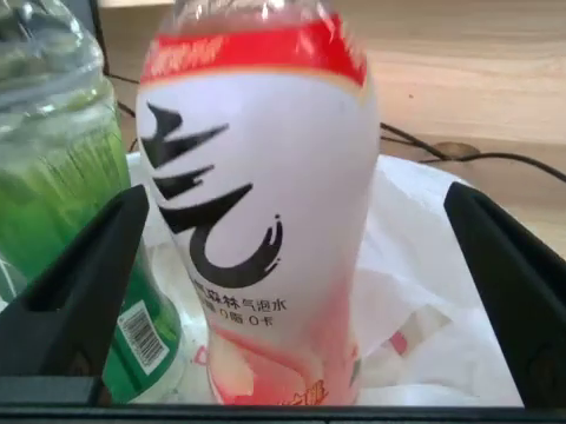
[INFO] pixel (21,246) distance from lens: 4.8 in.
[INFO] viewer distance to the green bottle seen at (37,176): 4.6 in.
[INFO] depth to pixel (401,222): 7.2 in.
[INFO] distance camera to pixel (177,279): 9.1 in.
